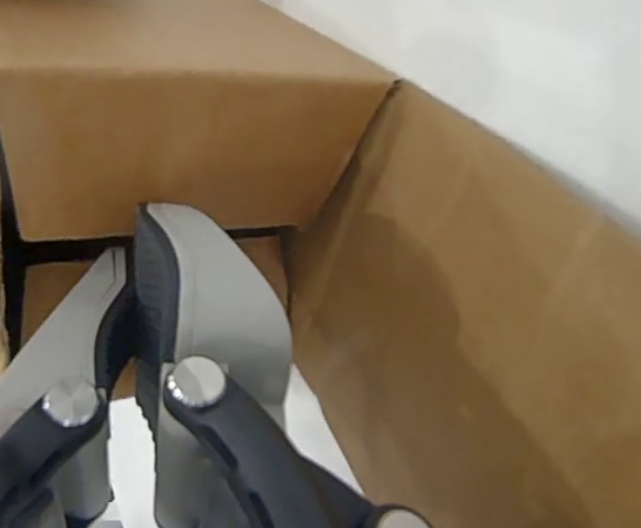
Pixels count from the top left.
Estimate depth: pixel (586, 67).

9 cm

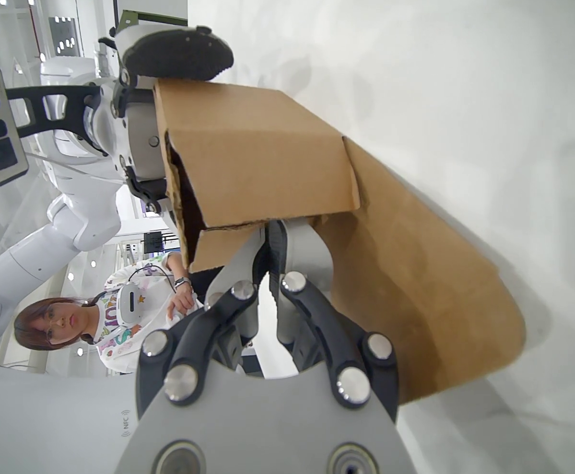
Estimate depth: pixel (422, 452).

10 cm

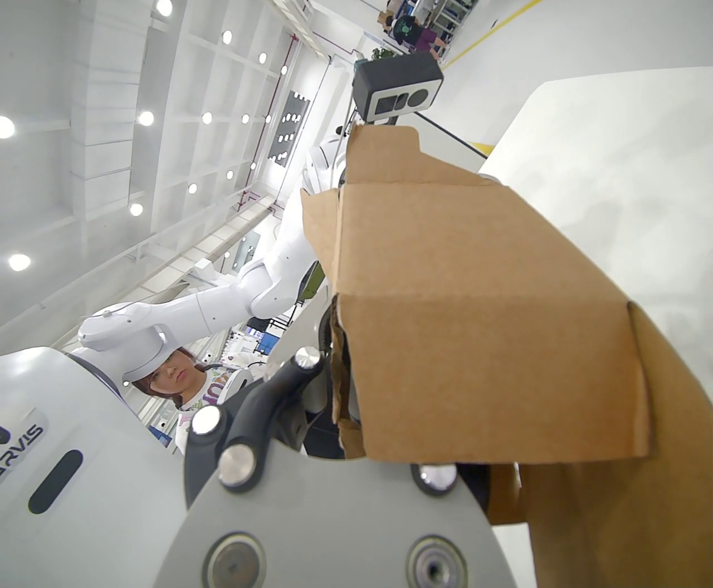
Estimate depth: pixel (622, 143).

24 cm

